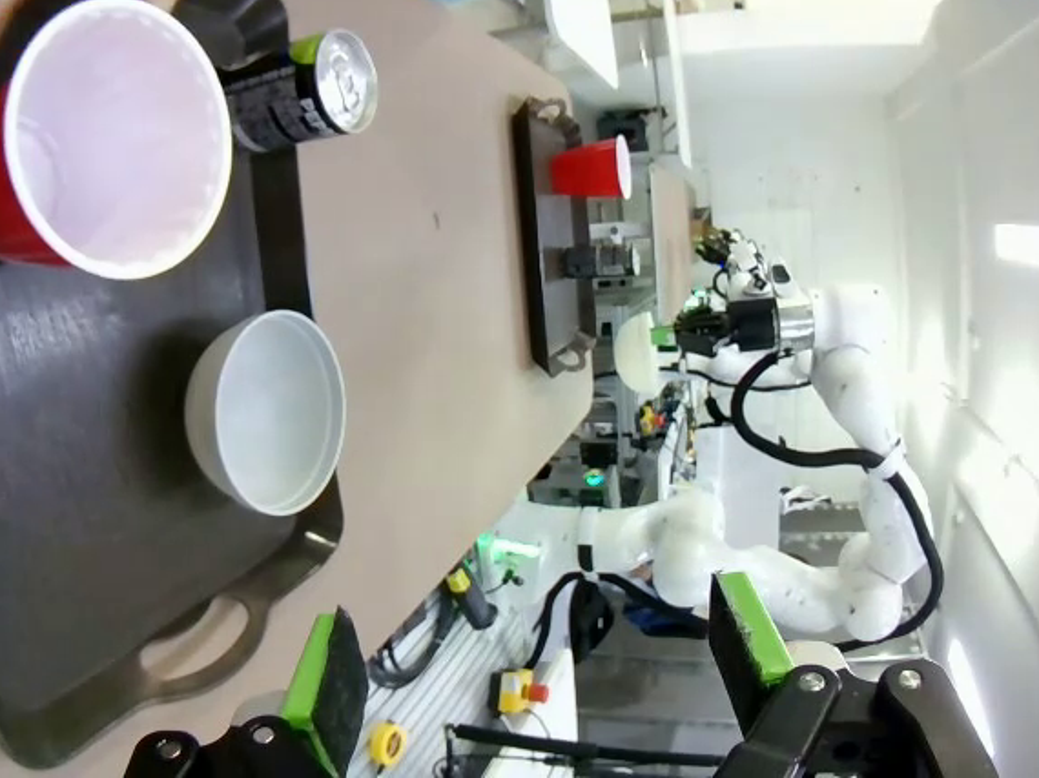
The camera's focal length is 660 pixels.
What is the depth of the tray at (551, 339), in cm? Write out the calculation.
True span ≈ 39.7 cm
Edges: (543, 101), (566, 370)
Span in the image = √((566 - 543)² + (370 - 101)²) = 270 px
Depth = focal length · true span / span in the image = 660 · 39.7 / 270 = 97.0 cm
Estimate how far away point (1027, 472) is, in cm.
260.0
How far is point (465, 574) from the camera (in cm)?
94.2
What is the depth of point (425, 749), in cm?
86.0
